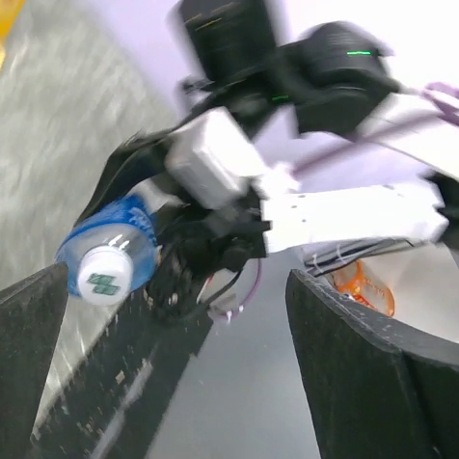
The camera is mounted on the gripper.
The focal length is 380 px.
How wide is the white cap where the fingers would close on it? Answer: 29 mm
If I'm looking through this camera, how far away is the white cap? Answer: 209 mm
